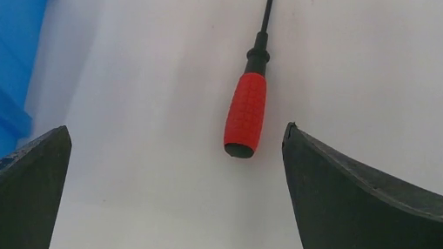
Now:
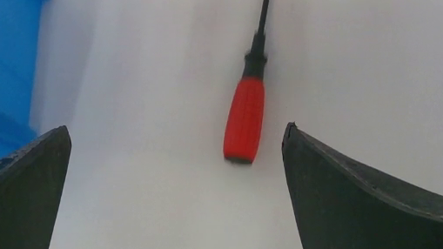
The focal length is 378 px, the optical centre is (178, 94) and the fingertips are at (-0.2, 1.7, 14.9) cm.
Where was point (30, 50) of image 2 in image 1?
[33, 38]
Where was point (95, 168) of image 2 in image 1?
[94, 158]
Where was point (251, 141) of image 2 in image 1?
[253, 134]
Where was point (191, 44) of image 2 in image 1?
[194, 41]
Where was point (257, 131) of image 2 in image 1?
[258, 124]
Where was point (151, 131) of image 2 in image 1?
[150, 122]
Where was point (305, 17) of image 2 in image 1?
[307, 22]
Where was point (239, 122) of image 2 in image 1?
[240, 115]
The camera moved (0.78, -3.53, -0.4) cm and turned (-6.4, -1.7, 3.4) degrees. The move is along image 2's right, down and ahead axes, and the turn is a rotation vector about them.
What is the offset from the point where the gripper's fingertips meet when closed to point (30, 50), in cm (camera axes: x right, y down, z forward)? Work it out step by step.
Match in image 1: (33, 38)
Lens distortion: small
Without the rotation = (33, 38) rotated by (6.4, 1.7, -3.4) degrees = (38, 3)
Disparity in y = 3 - 50 = -47 px
Pixels from centre = 3 - 94 = -91 px
Depth = (focal length * move down - pixels from centre * move ahead) / disparity = (378 * (-3.53) - (-91) * (-0.4)) / (-47) = (-1334.34 - 36.4) / (-47) = -1370.74 / (-47) = 29.2 cm
Right of the camera = (x - centre x) * depth / focal length = (30 - 178) * 29.2 / 378 = -11.4 cm
Down from the camera = (y - centre y) * depth / focal length = (50 - 94) * 29.2 / 378 = -3.4 cm
Offset = (right, down, depth) - fingertips = (-11.4, -3.4, 29.2) - (-0.2, 1.7, 14.9) = (-11.2, -5.1, 14.3) cm
Would closing now pinch that exact spot? no
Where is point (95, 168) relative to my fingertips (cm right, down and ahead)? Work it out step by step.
Match in image 1: (94, 158)
Lens distortion: small
Without the rotation = (94, 158) rotated by (6.4, 1.7, -3.4) degrees = (109, 119)
Disparity in y = 119 - 168 = -49 px
Pixels from centre = 119 - 94 = 25 px
Depth = (focal length * move down - pixels from centre * move ahead) / disparity = (378 * (-3.53) - 25 * (-0.4)) / (-49) = (-1334.34 - (-10)) / (-49) = -1324.34 / (-49) = 27.0 cm
Right of the camera = (x - centre x) * depth / focal length = (95 - 178) * 27.0 / 378 = -5.9 cm
Down from the camera = (y - centre y) * depth / focal length = (168 - 94) * 27.0 / 378 = 5.3 cm
Offset = (right, down, depth) - fingertips = (-5.9, 5.3, 27.0) - (-0.2, 1.7, 14.9) = (-5.7, 3.6, 12.1) cm
Would closing now pinch that exact spot? no
